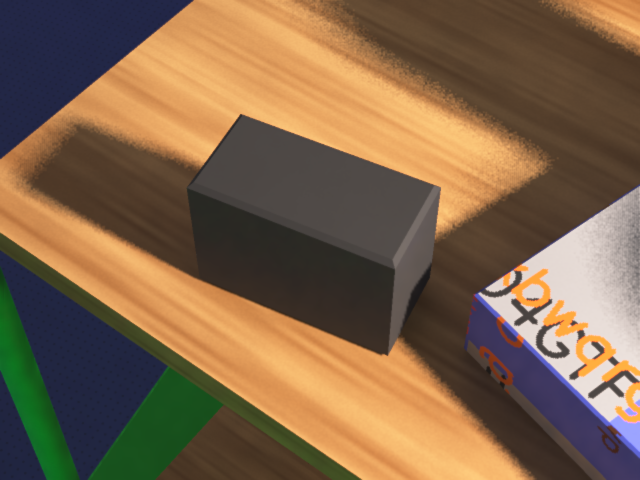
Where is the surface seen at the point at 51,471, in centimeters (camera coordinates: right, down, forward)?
(-11.1, 9.6, 48.7)

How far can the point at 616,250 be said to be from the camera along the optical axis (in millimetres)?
308

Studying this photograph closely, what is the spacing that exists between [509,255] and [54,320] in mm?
1406

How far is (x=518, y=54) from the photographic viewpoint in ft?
1.286

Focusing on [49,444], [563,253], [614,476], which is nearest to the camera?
[614,476]

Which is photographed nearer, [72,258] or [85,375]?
[72,258]

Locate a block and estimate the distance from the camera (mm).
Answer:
[314,231], 293 mm

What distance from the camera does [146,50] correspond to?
0.393 metres

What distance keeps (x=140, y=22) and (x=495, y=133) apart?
175.4cm

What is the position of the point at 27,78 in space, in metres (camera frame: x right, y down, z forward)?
(-0.490, -0.271, 1.968)

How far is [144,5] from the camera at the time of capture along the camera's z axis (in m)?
2.077

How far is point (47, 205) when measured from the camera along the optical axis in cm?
35.3

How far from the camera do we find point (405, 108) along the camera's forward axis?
1.237ft

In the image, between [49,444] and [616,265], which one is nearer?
[616,265]

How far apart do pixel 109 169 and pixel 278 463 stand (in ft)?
0.899

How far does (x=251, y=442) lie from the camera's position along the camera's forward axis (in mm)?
603

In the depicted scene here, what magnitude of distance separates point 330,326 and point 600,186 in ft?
0.323

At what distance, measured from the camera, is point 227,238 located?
0.312 m
